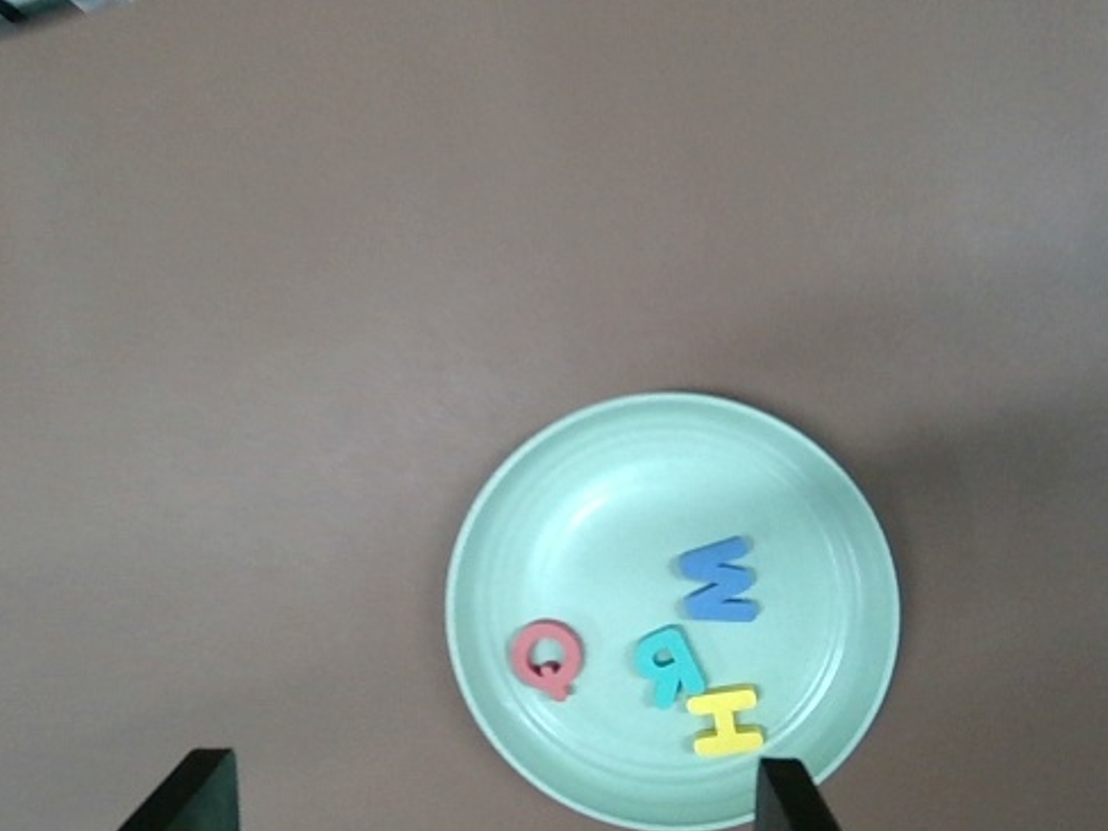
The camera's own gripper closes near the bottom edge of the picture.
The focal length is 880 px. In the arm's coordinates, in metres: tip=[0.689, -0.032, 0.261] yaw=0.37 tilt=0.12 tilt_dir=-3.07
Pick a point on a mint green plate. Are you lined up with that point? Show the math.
Mint green plate: pixel (575, 536)
Where the gripper would land: (596, 572)
Offset right in the image ≈ -0.010 m
Offset up in the image ≈ 0.017 m
Image right, in the arm's axes = (cos(yaw), sin(yaw)) = (cos(0.37), sin(0.37)) = (0.932, 0.362)
Image up, in the arm's axes = (-sin(yaw), cos(yaw)) = (-0.362, 0.932)
Move = offset right × image right + offset up × image up = -0.010 × (0.932, 0.362) + 0.017 × (-0.362, 0.932) = (-0.015, 0.012) m
New position = tip + move = (0.689, -0.032) + (-0.015, 0.012) = (0.674, -0.020) m
Length of the move = √((-0.015)² + 0.012²) = 0.019 m
Lined up (within 0.02 m)? 0.019 < 0.02, so yes
